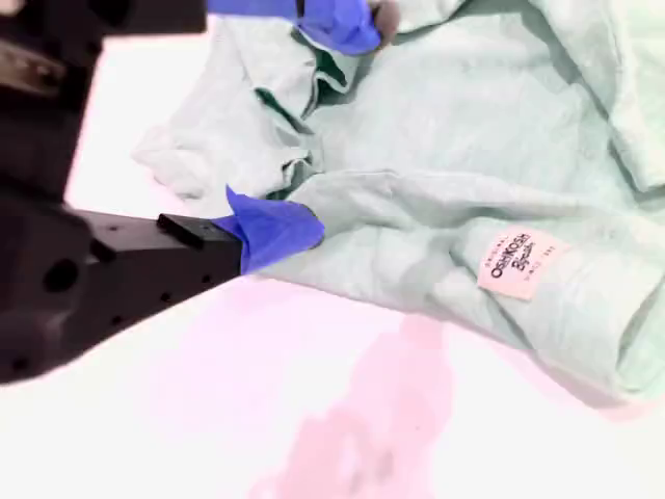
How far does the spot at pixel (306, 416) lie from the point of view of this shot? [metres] Roughly 0.183 m.
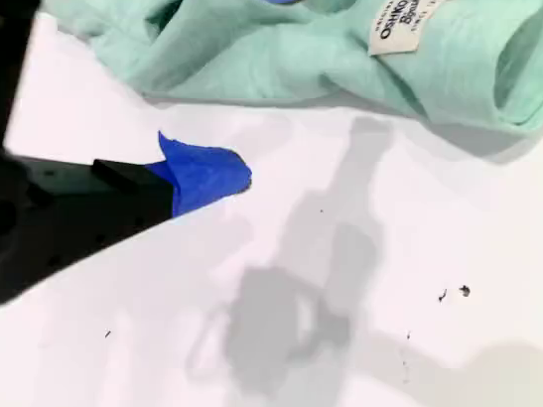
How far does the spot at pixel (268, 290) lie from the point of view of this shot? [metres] Roughly 0.175 m.
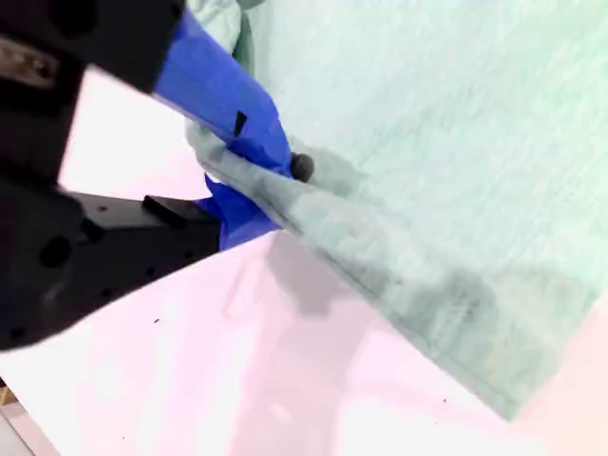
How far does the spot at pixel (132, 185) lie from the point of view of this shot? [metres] Roughly 0.226 m.
